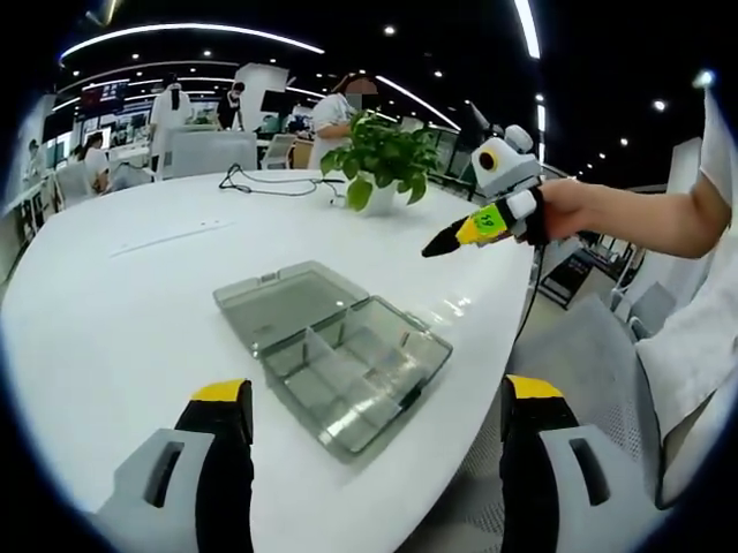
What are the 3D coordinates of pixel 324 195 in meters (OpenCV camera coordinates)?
(-0.174, -0.282, 0.812)

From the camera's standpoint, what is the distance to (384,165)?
0.624 meters

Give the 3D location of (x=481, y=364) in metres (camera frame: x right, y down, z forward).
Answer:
(0.148, 0.123, 0.296)

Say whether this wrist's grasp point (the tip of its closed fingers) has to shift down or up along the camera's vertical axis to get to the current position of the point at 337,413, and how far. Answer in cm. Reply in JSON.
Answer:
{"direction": "down", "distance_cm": 7.0}

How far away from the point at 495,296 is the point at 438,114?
5359 mm

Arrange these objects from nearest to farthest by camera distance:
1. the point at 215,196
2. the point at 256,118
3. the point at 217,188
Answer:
the point at 215,196, the point at 217,188, the point at 256,118

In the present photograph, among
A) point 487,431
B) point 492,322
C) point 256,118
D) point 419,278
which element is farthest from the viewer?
point 256,118

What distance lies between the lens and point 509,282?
56.2 cm

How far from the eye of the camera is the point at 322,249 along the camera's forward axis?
0.464 metres

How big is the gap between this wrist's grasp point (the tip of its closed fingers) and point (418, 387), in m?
0.096

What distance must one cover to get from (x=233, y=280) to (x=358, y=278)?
0.203 m

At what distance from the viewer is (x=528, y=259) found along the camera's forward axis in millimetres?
825

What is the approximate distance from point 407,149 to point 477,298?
0.438 meters

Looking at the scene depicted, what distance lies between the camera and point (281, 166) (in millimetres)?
2699

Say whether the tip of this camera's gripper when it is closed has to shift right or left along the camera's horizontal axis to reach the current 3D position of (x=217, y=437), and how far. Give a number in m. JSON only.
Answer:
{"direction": "left", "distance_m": 0.053}

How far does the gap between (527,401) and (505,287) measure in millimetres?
523

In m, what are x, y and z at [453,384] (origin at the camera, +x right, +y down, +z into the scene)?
(0.095, 0.130, 0.258)

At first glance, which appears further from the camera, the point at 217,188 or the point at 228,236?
the point at 217,188

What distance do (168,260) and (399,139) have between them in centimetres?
62.0

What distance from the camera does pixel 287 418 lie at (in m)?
0.179

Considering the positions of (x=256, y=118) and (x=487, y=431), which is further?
(x=256, y=118)

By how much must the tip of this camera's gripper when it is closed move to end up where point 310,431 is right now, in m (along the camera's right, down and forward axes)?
(-0.059, 0.077, 0.059)

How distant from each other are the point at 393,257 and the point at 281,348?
1.141 ft

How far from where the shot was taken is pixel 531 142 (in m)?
0.216

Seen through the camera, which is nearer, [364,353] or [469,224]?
[469,224]

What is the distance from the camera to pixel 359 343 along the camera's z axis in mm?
282

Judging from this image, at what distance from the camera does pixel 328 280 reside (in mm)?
336
